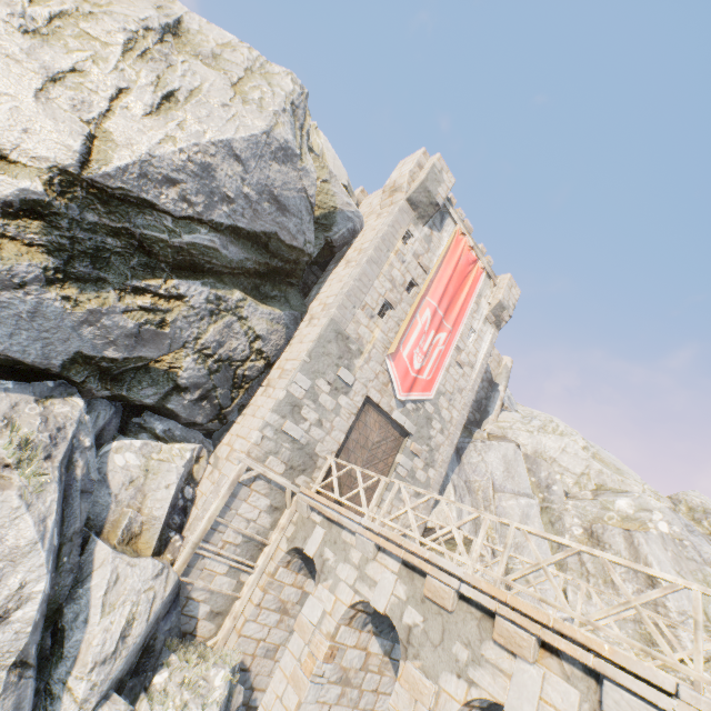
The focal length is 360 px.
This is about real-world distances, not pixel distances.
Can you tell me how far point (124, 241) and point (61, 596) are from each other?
7685 millimetres

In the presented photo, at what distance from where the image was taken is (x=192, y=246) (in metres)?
9.77

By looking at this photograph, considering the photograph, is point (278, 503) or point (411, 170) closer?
point (278, 503)

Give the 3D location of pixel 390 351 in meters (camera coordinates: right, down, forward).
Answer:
(1.36, -0.15, 13.86)

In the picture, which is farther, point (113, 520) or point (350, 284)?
point (350, 284)

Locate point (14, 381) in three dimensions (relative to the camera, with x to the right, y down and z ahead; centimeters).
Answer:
(-723, 55, 755)

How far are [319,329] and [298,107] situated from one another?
8544mm

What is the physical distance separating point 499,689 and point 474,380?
13439 millimetres

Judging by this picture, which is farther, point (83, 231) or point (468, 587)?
point (83, 231)

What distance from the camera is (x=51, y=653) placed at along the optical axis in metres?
6.74

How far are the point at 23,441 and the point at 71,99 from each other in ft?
24.2

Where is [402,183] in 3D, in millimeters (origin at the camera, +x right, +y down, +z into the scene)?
(2024, -7359, 15242)

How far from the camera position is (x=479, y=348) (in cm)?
1825

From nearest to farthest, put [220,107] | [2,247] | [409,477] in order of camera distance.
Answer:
[2,247], [220,107], [409,477]

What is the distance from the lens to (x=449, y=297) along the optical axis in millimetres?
16359

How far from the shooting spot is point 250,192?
10.9m

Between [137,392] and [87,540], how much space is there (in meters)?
3.58

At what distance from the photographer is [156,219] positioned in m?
8.86

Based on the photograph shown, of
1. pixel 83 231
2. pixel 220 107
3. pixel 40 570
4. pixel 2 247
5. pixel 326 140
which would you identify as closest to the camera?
pixel 40 570

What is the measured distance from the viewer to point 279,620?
34.1ft

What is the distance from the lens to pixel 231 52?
12398 millimetres

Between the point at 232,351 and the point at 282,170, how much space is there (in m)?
6.25

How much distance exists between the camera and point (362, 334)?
1334cm
